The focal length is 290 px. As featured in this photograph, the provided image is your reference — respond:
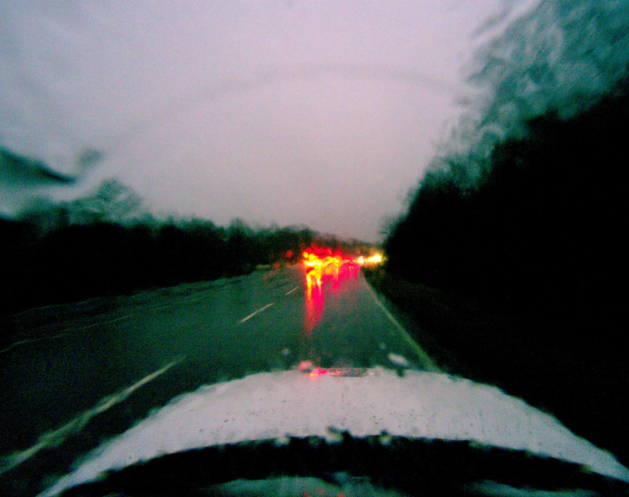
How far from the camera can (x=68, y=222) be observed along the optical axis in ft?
86.0

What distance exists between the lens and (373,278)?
23.9 metres

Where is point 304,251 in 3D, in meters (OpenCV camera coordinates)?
(-2.05, 0.91, 75.67)

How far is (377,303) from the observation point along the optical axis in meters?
10.6

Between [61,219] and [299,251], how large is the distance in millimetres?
52695

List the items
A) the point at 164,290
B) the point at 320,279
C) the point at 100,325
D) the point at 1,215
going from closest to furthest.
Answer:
the point at 100,325
the point at 164,290
the point at 1,215
the point at 320,279

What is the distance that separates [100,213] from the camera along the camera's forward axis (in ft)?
98.1

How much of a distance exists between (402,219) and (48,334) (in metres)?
30.6

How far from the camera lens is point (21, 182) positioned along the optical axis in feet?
63.1

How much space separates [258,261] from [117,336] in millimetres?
29917

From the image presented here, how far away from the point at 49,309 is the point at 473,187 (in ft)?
57.4

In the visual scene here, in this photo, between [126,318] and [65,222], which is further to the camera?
[65,222]

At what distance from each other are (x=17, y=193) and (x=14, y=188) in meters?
0.34

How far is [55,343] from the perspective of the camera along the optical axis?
20.3 feet

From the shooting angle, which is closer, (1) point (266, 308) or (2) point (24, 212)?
(1) point (266, 308)

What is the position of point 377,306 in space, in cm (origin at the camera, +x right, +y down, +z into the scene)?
(218, 192, 965)

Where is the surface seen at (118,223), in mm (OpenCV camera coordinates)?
(-18681, -2321, 30262)

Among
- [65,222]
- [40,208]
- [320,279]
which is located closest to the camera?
[40,208]

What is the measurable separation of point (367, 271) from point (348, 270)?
41.7ft

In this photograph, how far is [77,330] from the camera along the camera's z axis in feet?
23.4

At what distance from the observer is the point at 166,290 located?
54.8 feet

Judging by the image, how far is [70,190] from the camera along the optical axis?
28807 millimetres
